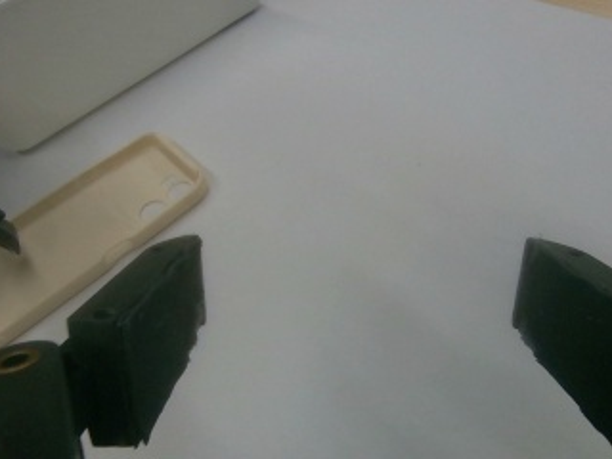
<question>Which is closer to the camera if you compare the case located at (60, 245) and the bin located at (67, 58)? Use a full sentence.</question>
<answer>The nearer to the camera, of the case located at (60, 245) and the bin located at (67, 58), is the case.</answer>
<question>For this image, is the camera closer to the spot at pixel (148, 146) or not, when compared with the spot at pixel (437, 410)?</question>
<answer>No</answer>
<question>Hey, which is nearer the camera, the spot at pixel (601, 306) or the spot at pixel (255, 41)? Use a full sentence.</question>
<answer>Of the spot at pixel (601, 306) and the spot at pixel (255, 41), the lower depth value goes to the spot at pixel (601, 306).</answer>
<question>Need depth of the spot at pixel (44, 109) from the camera. Roughly is fine. Use a full sentence.</question>
<answer>The distance from the camera to the spot at pixel (44, 109) is 32 cm.</answer>
